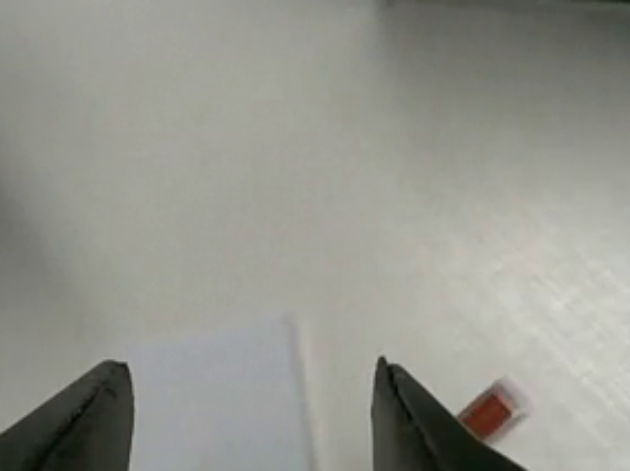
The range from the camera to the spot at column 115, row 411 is 13.2 cm.
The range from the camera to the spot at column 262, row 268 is 31.3 cm.
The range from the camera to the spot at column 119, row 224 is 33.3 cm.
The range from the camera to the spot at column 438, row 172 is 30.7 cm.
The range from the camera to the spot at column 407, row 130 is 31.5 cm.
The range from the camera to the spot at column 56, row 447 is 10.1 cm.
